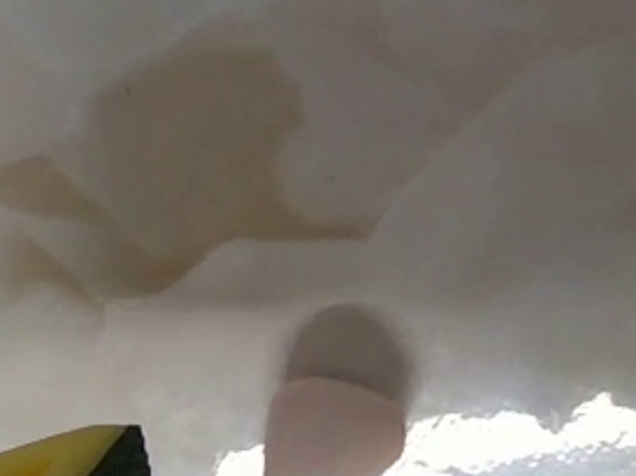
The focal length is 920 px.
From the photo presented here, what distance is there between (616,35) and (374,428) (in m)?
0.052

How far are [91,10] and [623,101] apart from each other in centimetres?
6.1

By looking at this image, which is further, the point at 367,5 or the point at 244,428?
the point at 244,428

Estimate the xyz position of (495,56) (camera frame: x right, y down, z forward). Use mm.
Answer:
(19, -20, 98)

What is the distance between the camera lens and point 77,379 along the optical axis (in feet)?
0.398

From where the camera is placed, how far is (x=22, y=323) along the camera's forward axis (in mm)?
120

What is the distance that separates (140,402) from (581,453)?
5.5 cm

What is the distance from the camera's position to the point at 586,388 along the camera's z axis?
109 mm

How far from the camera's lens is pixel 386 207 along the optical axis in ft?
0.348

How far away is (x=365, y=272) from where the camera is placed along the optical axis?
0.358ft

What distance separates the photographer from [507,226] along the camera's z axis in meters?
0.104

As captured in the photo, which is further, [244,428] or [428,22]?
[244,428]

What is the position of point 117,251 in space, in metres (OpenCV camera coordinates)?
(-0.024, 0.001, 0.114)

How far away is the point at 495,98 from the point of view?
0.099 meters

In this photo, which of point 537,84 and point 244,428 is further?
point 244,428

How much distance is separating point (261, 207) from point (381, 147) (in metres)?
0.016

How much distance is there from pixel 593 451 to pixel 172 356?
5.3 cm

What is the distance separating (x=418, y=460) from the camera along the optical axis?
117 mm

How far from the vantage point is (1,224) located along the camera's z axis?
0.379 feet

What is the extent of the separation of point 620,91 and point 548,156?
0.035 ft

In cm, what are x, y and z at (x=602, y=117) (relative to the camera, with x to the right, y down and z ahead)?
(3.1, -1.3, 9.8)
